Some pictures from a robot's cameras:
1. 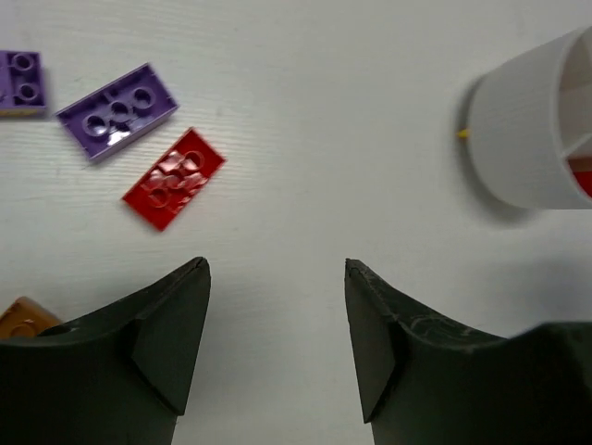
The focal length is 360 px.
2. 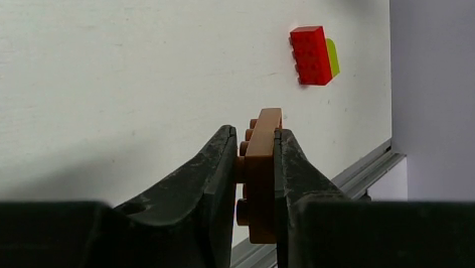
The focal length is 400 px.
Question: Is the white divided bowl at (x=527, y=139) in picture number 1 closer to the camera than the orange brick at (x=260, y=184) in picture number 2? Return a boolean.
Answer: false

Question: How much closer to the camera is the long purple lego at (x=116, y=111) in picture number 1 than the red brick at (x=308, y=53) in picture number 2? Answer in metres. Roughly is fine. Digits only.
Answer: 0.21

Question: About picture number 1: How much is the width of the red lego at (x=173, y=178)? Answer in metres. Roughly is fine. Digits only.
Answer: 0.03

